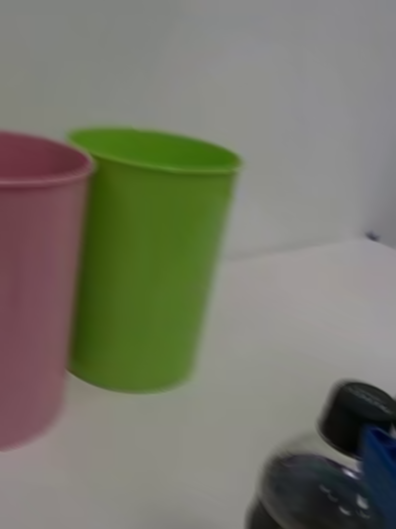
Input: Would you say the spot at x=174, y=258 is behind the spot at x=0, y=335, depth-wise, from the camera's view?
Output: yep
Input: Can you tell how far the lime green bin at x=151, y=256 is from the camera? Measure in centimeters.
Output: about 47.7 cm
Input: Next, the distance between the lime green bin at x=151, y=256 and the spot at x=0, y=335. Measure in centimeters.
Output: about 14.7 cm
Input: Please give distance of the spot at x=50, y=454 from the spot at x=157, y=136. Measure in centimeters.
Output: about 33.3 cm
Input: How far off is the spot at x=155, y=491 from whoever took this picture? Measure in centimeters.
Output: about 42.0 cm
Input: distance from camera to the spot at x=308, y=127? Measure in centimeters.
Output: about 89.3 cm
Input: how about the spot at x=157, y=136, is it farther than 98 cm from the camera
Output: nope
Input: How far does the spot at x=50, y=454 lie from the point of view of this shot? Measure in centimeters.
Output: about 43.8 cm
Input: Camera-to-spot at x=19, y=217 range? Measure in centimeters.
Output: about 35.5 cm
